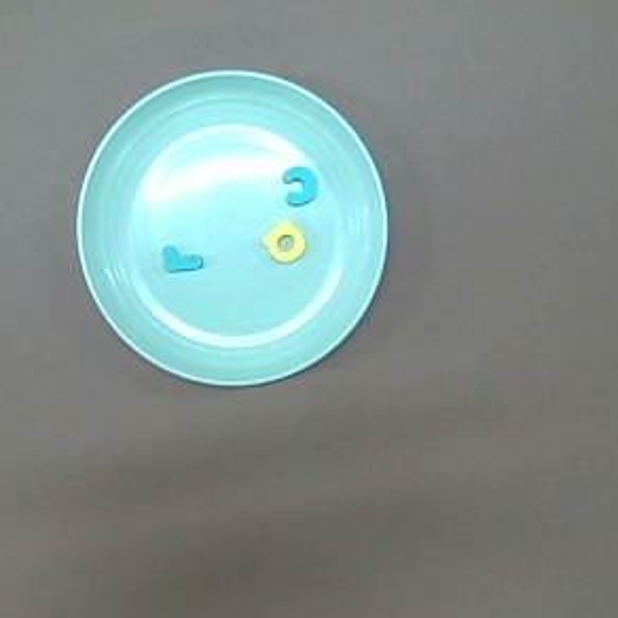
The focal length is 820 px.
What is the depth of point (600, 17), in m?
0.530
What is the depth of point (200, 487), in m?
0.571
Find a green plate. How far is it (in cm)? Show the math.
Position in the image: (223, 159)
Endpoints: (231, 73), (231, 384)
Apparent size = 384 − 73 = 311 px
Actual size ≈ 19.7 cm
Depth = focal length × actual size ÷ apparent size = 820 × 19.7 ÷ 311 = 51.9 cm
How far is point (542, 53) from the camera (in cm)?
53.3
